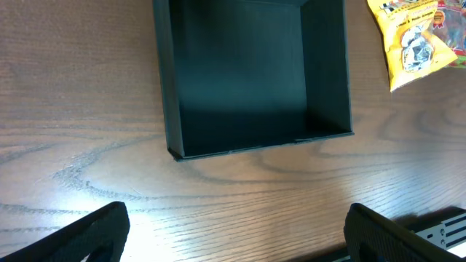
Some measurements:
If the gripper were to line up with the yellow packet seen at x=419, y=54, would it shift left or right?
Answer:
right
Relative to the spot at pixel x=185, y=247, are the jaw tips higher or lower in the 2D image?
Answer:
higher
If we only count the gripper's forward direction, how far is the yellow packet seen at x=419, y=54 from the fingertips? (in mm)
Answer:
approx. 316 mm
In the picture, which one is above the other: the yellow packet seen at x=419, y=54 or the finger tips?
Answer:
the yellow packet seen at x=419, y=54
